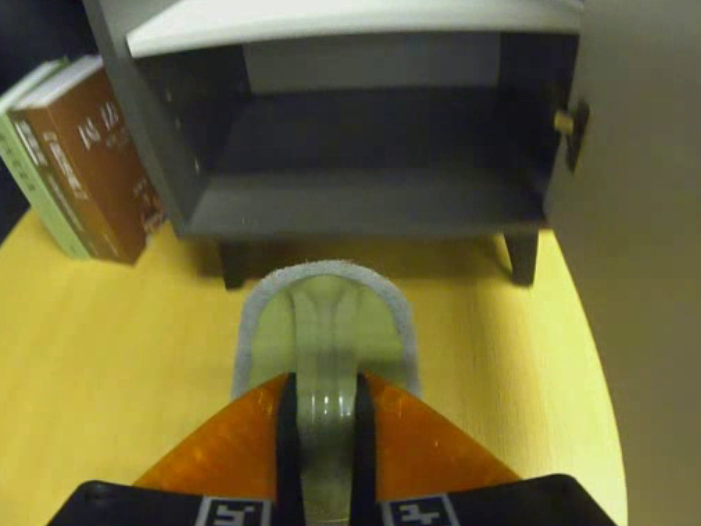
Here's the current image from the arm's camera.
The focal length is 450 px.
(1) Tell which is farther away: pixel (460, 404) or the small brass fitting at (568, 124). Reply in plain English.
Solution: That would be pixel (460, 404).
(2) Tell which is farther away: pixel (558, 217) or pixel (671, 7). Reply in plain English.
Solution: That would be pixel (558, 217).
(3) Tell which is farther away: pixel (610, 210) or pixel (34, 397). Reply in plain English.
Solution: That would be pixel (34, 397).
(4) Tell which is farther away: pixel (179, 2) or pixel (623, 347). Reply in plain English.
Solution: That would be pixel (179, 2).
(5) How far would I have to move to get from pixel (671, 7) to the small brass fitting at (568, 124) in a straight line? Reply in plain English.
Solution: Close to 16.6 centimetres.
